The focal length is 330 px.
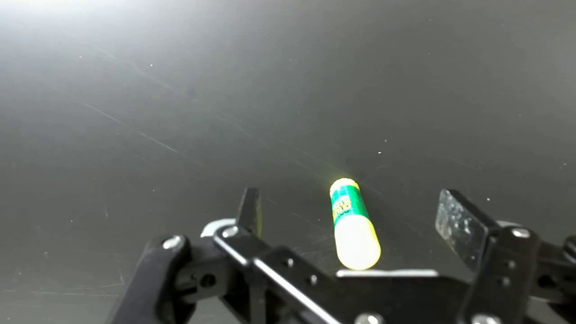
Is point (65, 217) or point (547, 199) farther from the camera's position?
point (65, 217)

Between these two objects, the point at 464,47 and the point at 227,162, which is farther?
the point at 227,162

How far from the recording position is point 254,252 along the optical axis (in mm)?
102

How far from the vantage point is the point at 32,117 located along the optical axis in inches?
13.48

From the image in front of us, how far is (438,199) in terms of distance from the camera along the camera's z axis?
1.103ft

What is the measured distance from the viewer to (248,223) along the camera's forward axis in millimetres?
126

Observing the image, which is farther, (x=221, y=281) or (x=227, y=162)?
(x=227, y=162)

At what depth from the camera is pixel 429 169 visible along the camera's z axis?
1.074 feet

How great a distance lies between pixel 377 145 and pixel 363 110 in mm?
37

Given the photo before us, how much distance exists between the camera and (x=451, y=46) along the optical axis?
29.1cm

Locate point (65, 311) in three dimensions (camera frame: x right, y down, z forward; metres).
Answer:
(-0.284, 0.187, 0.419)

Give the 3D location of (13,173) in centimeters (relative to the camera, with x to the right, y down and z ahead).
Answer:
(-30.5, 1.1, 36.5)

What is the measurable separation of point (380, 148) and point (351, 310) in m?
0.267

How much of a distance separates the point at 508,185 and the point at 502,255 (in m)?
0.276

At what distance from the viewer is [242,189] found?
34.9cm

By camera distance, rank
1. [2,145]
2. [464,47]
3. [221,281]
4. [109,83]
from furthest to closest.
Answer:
[2,145]
[109,83]
[464,47]
[221,281]

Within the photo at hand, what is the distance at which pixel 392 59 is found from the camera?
0.298 metres

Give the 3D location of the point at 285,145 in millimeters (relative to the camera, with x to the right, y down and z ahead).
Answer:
(-4, -18, 331)

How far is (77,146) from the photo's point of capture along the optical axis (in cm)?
34.8

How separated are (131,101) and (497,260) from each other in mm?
332

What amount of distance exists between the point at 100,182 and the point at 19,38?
156mm

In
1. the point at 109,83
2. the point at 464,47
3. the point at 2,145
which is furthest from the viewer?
the point at 2,145

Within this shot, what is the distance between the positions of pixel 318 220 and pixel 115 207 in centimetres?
22.5
